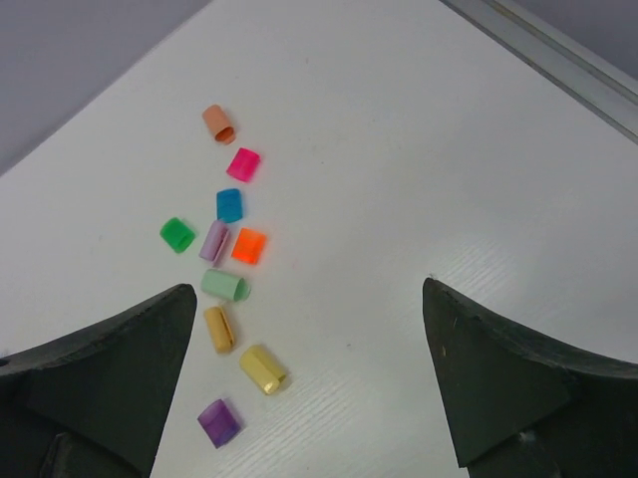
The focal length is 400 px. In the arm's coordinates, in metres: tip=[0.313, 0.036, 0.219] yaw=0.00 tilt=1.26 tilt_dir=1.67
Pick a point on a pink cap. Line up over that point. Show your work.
Pink cap: at (242, 168)
Spot straight below the gripper: (388, 346)
Offset right in the picture: about -0.131 m
Offset up in the picture: about 0.179 m
Picture right, in the arm's axes = (cos(yaw), sin(yaw)) = (cos(0.00), sin(0.00)) = (1.000, 0.000)
Picture up, in the arm's axes = (-sin(yaw), cos(yaw)) = (0.000, 1.000)
Move = offset right * picture right + offset up * picture up = -0.131 * (1.000, 0.000) + 0.179 * (0.000, 1.000) = (-0.131, 0.179) m
New position = tip + move = (0.313, 0.036) + (-0.131, 0.179) = (0.182, 0.215) m
Distance to move = sqrt((-0.131)^2 + 0.179^2) = 0.222 m
Lined up before the move (within 0.02 m)? 0.222 >= 0.02, so no
